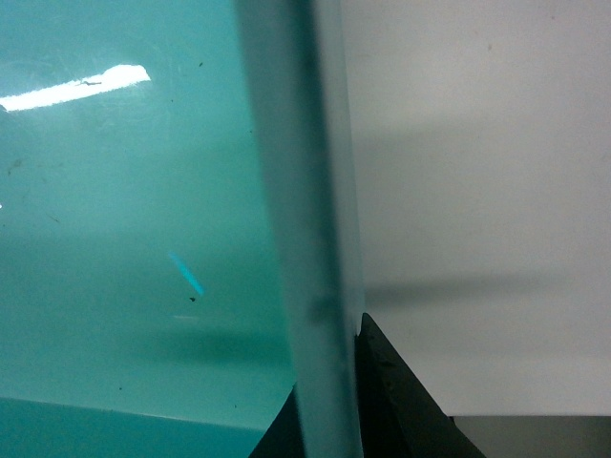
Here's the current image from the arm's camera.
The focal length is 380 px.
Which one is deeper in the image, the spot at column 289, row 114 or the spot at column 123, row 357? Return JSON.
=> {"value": "spot at column 123, row 357"}
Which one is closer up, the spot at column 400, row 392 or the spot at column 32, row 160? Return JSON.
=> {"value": "spot at column 400, row 392"}
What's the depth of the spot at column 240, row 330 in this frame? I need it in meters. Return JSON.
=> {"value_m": 0.162}
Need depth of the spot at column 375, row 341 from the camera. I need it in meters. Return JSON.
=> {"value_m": 0.087}
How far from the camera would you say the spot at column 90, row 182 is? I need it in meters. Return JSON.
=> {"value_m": 0.157}
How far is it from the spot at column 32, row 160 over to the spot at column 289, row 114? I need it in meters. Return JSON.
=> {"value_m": 0.110}
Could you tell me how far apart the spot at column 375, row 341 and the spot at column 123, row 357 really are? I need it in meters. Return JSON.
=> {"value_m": 0.137}
